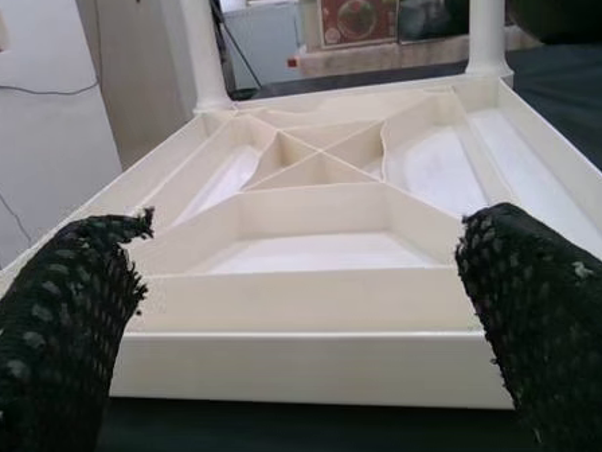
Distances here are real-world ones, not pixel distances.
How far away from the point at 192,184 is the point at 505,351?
0.375m

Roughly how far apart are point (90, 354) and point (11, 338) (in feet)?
0.049

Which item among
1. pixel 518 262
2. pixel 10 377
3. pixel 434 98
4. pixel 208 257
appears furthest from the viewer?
pixel 434 98

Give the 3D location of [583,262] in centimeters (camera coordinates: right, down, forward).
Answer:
(3.9, 0.5, 8.0)

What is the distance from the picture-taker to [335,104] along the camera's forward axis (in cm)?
57.2

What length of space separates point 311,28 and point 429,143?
31.29 inches

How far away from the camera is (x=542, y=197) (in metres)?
0.323

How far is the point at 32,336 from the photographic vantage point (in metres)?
0.064

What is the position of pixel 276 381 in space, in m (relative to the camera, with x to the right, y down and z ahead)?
(-0.010, 0.058, 0.208)

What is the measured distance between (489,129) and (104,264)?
0.440m

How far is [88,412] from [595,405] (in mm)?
65

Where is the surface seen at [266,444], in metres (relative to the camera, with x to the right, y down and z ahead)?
(-0.012, 0.077, 0.195)

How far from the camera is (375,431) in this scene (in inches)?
7.68

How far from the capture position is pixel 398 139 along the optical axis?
46.3cm

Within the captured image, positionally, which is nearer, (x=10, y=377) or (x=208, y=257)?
(x=10, y=377)

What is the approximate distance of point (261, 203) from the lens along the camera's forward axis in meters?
0.329

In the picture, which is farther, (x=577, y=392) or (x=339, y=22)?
(x=339, y=22)

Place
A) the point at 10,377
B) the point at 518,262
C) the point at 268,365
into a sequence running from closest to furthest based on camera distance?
the point at 10,377 < the point at 518,262 < the point at 268,365

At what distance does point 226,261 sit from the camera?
1.050 feet

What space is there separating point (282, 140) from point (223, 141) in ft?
0.361

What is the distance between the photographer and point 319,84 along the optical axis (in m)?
0.812

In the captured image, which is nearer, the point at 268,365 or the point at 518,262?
the point at 518,262

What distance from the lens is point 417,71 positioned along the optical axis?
791mm
